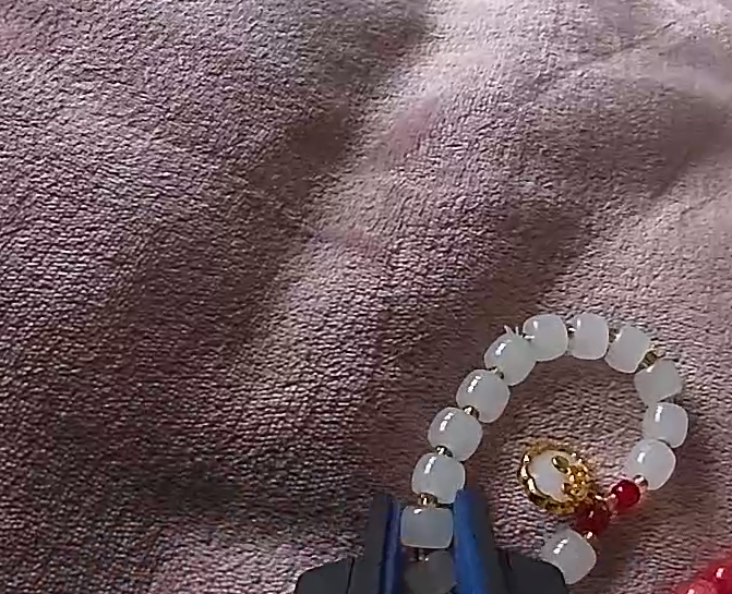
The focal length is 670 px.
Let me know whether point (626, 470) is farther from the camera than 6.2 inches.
No.

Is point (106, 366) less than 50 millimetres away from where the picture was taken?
No.

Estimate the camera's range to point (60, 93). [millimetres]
142 millimetres.

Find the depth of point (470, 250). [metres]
0.151 metres.

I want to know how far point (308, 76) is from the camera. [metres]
0.170 metres.

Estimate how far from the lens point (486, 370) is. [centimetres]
13.6 centimetres.

